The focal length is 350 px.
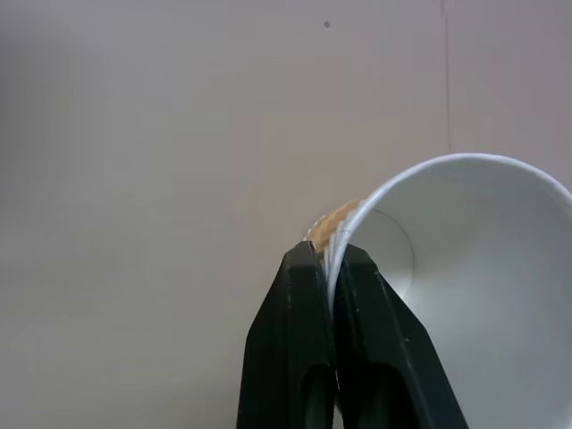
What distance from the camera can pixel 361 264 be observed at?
72 millimetres

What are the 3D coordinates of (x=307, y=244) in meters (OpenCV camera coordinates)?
(0.006, 0.007, 0.082)

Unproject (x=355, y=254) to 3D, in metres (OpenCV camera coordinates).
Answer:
(0.016, 0.009, 0.076)

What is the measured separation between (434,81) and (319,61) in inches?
2.82

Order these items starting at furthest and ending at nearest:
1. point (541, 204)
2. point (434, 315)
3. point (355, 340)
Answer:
1. point (434, 315)
2. point (541, 204)
3. point (355, 340)

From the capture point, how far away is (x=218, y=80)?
0.16 metres

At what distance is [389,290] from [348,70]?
14.2cm

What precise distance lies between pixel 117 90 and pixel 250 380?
0.13 m

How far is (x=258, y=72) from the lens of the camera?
0.16 m

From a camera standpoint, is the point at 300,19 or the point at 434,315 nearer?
the point at 434,315

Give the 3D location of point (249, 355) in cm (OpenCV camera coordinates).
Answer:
(-0.5, 2.4, 6.0)

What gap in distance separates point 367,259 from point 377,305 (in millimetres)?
12

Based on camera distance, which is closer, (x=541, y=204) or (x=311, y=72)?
(x=541, y=204)

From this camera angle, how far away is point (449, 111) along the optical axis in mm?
200

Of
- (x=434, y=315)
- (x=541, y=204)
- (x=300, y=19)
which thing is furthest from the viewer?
(x=300, y=19)

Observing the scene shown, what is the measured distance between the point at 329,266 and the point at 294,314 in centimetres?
1.5

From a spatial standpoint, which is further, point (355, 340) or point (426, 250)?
point (426, 250)

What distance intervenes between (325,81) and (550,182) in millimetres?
121

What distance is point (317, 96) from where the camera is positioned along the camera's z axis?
0.569 ft

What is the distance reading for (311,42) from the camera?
172 millimetres

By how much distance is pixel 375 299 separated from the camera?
0.07 metres

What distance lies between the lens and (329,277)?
0.07m

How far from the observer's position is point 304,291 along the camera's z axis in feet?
0.22
